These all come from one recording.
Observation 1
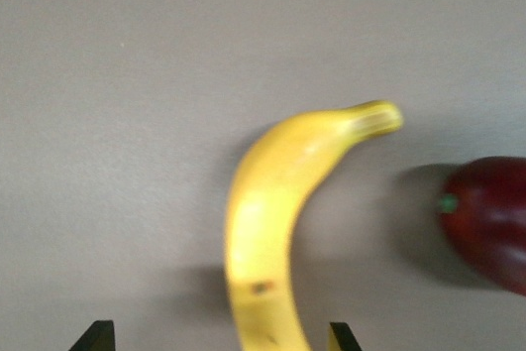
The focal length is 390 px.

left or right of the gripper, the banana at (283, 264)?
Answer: right
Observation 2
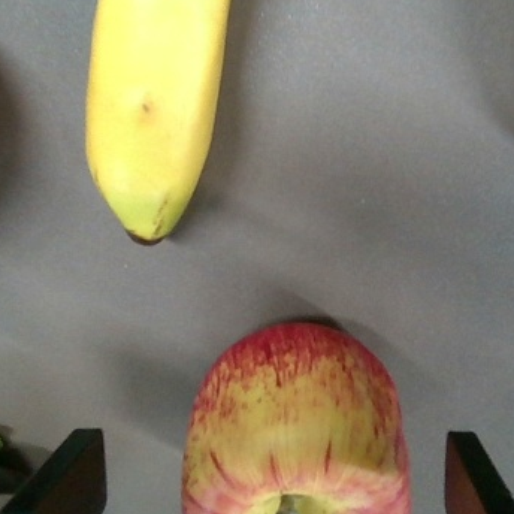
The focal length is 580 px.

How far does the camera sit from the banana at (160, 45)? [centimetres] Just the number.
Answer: 14.5
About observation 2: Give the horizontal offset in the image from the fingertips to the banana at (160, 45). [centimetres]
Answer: left: 2.8
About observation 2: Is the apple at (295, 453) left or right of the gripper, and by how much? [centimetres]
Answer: right: 0.6
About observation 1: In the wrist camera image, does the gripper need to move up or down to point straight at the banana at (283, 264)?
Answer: up
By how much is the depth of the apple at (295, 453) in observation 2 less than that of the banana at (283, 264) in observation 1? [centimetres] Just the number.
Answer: 4.5
